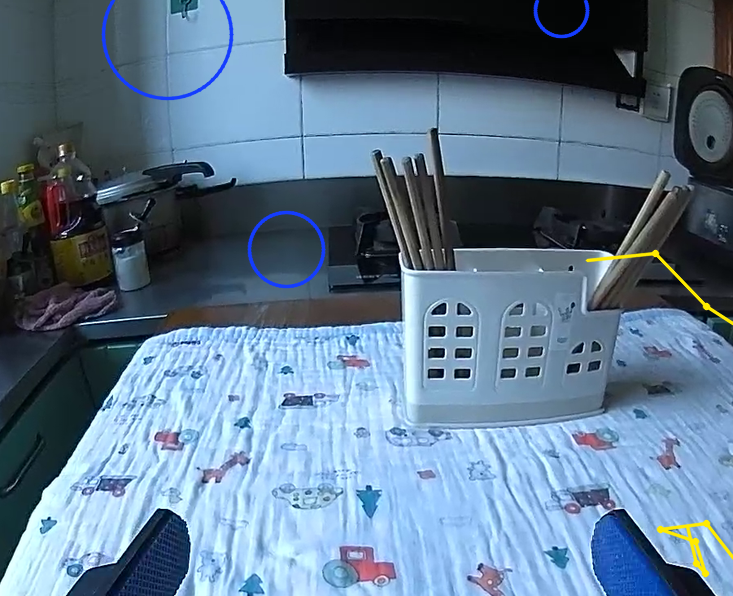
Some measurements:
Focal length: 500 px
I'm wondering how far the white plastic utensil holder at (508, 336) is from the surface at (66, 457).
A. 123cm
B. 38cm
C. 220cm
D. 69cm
D.
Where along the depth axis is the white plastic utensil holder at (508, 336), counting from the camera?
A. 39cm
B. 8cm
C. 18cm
A.
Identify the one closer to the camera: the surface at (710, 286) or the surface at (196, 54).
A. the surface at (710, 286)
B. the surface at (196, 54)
A.
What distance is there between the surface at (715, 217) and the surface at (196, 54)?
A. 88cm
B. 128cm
B.
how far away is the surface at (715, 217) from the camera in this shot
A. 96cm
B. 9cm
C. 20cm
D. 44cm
A.
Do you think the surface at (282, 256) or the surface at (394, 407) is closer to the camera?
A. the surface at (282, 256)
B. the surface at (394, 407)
B.
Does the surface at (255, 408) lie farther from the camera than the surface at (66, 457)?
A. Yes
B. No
B.
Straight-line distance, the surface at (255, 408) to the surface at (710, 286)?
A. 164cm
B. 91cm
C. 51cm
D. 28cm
B.
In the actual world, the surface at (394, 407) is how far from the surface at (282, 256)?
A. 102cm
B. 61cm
B.
